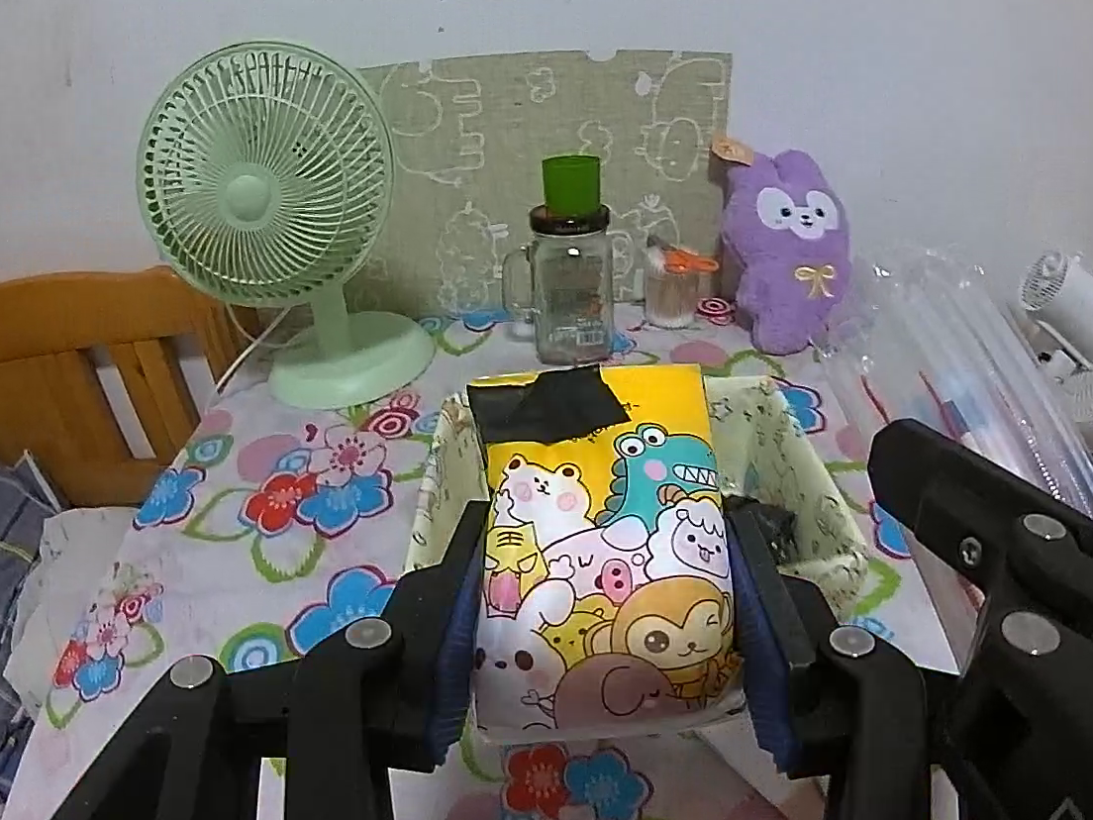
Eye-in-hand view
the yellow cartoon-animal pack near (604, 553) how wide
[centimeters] 4.1 cm
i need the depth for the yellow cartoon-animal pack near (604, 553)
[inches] 3.9 in
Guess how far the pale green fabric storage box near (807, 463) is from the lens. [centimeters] 29.2 cm
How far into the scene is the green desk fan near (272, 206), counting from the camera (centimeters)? 37.9 cm
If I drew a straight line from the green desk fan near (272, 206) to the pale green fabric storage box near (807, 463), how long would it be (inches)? 15.2 in
